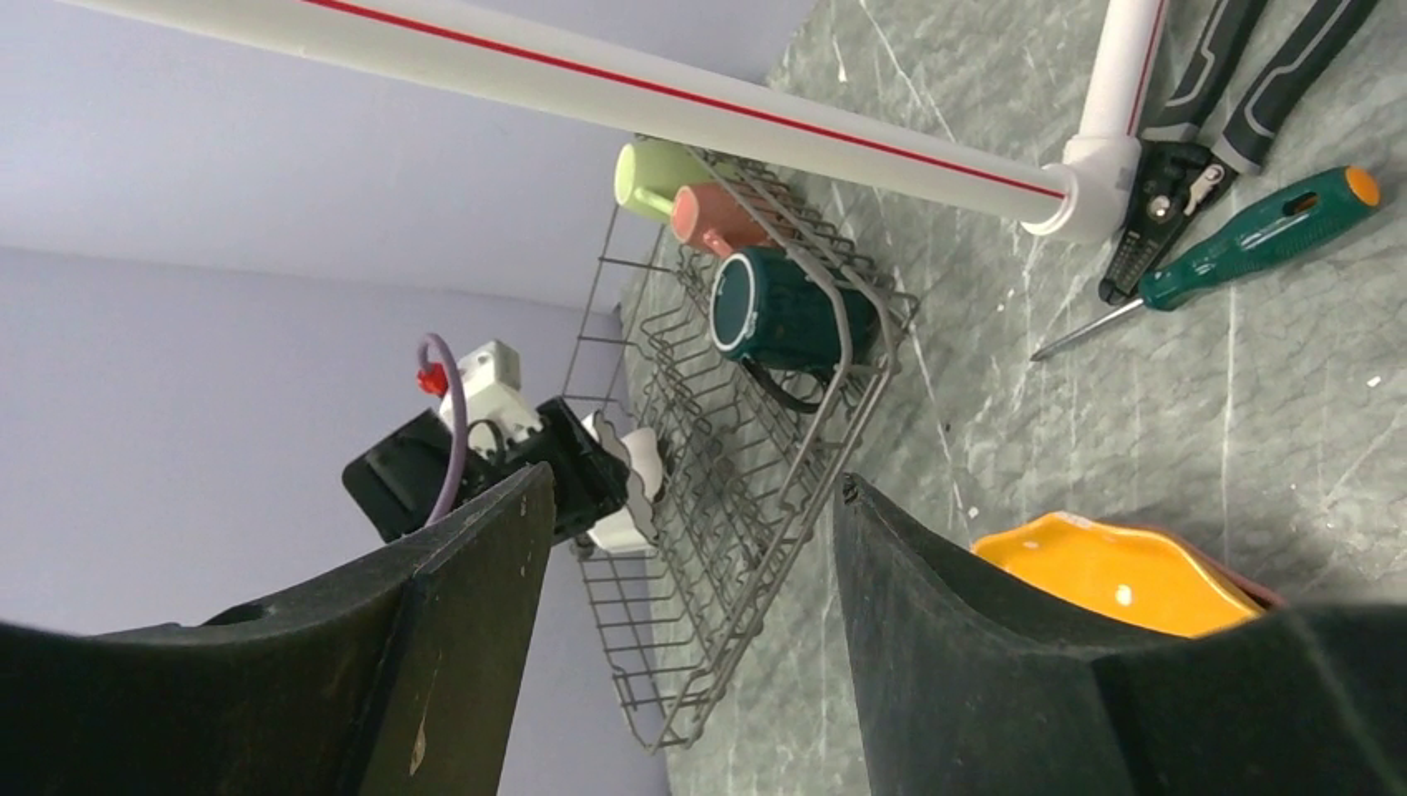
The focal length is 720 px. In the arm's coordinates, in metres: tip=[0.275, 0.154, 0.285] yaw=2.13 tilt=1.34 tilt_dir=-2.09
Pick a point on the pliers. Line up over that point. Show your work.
Pliers: at (1188, 173)
Going straight down, the gripper lands at: (1361, 497)
Gap right in the image ≈ -0.042 m
Gap up in the image ≈ 0.146 m
Image right, in the arm's axes = (cos(yaw), sin(yaw)) = (cos(2.13), sin(2.13)) = (-0.531, 0.848)
Image up, in the arm's axes = (-sin(yaw), cos(yaw)) = (-0.848, -0.531)
Move = gap right · image right + gap up · image up = -0.042 · (-0.531, 0.848) + 0.146 · (-0.848, -0.531) = (-0.102, -0.113) m
New position = tip + move = (0.275, 0.154) + (-0.102, -0.113) = (0.173, 0.041) m
Distance to move = √((-0.102)² + (-0.113)²) = 0.152 m
Already lined up (within 0.02 m)? 0.152 ≥ 0.02, so no
